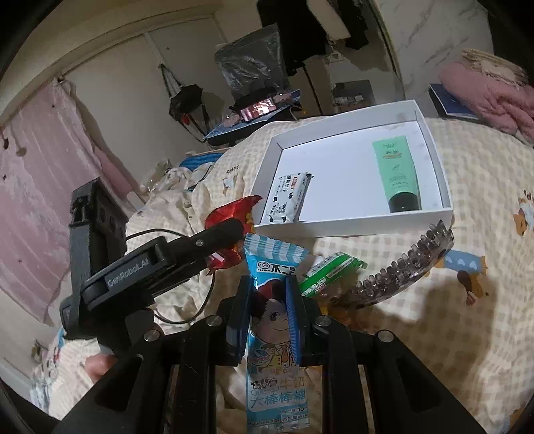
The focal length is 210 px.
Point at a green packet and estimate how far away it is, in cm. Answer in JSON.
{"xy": [329, 272], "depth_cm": 18.4}
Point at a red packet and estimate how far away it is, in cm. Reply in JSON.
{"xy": [230, 214], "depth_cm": 17.5}
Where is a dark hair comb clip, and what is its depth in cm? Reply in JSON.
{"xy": [407, 267], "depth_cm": 14.2}
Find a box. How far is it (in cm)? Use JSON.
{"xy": [437, 174], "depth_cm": 16.7}
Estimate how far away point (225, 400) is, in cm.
15.1
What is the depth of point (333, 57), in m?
1.211
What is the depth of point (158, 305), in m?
0.302
